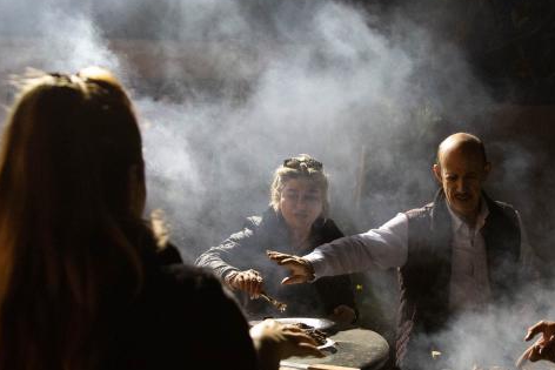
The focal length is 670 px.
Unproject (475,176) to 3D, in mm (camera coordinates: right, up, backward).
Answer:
(1261, 52, -4198)

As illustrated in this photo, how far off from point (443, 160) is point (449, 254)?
612mm

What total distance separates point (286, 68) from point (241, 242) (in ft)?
9.27

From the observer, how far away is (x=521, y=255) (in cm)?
432

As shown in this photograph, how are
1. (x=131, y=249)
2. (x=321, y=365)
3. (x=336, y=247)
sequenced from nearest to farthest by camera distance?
(x=131, y=249) → (x=321, y=365) → (x=336, y=247)

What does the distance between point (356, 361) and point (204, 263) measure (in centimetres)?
203

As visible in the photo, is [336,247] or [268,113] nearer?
[336,247]

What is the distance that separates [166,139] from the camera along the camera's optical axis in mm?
7307

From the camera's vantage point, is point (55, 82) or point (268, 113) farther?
point (268, 113)

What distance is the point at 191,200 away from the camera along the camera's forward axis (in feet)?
24.0

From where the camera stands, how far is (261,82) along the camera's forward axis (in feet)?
23.9

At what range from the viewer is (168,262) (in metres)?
1.42

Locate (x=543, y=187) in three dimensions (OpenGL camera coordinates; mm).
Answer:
(2882, -23, -7076)

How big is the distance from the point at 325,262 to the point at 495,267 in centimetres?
110

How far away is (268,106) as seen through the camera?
7.24 m

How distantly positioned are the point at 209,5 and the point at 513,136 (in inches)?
147

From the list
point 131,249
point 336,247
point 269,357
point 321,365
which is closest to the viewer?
point 131,249

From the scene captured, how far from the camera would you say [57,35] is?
782 cm

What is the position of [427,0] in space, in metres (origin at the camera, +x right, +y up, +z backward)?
(1.65, 2.01, -7.38)

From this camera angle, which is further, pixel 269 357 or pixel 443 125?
pixel 443 125

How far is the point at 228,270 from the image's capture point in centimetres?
441

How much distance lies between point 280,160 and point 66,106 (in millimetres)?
5931

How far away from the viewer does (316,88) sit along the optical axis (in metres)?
7.17
